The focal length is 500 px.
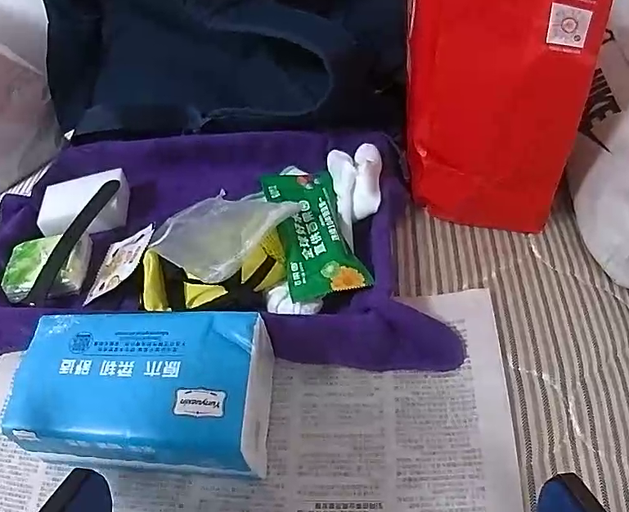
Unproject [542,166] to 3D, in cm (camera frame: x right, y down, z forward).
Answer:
(16.6, -7.0, 34.0)

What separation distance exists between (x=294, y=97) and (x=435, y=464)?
1.109 feet

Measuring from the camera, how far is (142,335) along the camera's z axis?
27.5 cm

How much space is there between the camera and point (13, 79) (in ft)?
1.536

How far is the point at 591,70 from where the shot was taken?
0.913ft

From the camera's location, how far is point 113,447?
0.789 ft

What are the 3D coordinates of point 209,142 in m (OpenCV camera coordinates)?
(-0.096, -0.107, 0.454)

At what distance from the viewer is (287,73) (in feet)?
1.503

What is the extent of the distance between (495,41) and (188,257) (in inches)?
9.59

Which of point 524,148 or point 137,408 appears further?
point 524,148

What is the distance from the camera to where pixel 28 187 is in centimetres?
51.2

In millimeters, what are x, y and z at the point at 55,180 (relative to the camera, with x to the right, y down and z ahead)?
(-258, -83, 454)

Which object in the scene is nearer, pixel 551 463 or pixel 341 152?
pixel 551 463

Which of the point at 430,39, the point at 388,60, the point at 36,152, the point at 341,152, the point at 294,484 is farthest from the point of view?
the point at 36,152

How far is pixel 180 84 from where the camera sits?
0.486 meters

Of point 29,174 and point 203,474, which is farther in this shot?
point 29,174

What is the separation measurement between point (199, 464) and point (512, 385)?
0.657 feet

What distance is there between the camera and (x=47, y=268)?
367mm

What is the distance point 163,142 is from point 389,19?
0.782 feet

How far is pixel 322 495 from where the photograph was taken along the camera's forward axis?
0.855ft

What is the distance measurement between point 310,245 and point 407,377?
11.0cm

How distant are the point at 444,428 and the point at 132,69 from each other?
0.460 metres

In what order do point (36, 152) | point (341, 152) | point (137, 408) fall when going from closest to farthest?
point (137, 408)
point (341, 152)
point (36, 152)
